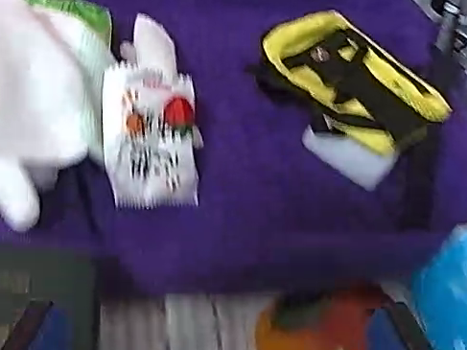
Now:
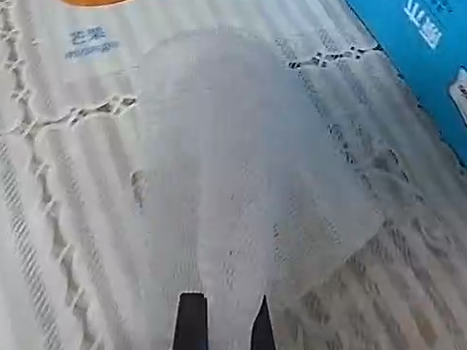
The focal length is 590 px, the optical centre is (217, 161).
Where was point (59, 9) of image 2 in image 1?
out of view
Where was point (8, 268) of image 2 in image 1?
out of view
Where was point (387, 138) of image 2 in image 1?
out of view
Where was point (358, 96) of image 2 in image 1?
out of view
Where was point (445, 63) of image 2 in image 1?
out of view
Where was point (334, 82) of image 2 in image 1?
out of view
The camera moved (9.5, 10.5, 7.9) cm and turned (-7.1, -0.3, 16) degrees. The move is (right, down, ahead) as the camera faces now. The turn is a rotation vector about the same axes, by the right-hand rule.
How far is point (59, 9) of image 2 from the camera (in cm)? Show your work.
Match in image 1: out of view, so can't triangulate
Depth by eye: about 18.8 cm
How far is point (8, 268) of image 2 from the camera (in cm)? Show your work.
Match in image 1: out of view, so can't triangulate
Depth by eye: about 14.0 cm
